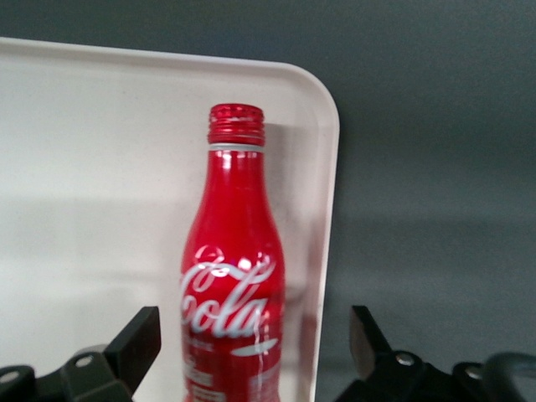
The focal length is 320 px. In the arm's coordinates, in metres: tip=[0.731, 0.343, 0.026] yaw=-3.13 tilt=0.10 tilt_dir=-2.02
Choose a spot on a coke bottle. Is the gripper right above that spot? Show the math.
Coke bottle: at (233, 276)
Spot straight below the gripper: (251, 312)
Error right in the image: about -0.007 m
Error up in the image: about 0.023 m
Image right, in the arm's axes = (cos(yaw), sin(yaw)) = (cos(-3.13), sin(-3.13)) = (-1.000, -0.012)
Image up, in the arm's axes = (-sin(yaw), cos(yaw)) = (0.012, -1.000)
Move = error right * image right + error up * image up = -0.007 * (-1.000, -0.012) + 0.023 * (0.012, -1.000) = (0.007, -0.023) m
New position = tip + move = (0.731, 0.343) + (0.007, -0.023) = (0.738, 0.320) m
Length of the move = sqrt(0.007^2 + (-0.023)^2) = 0.024 m
Lined up (within 0.02 m)? 0.024 >= 0.02, so no
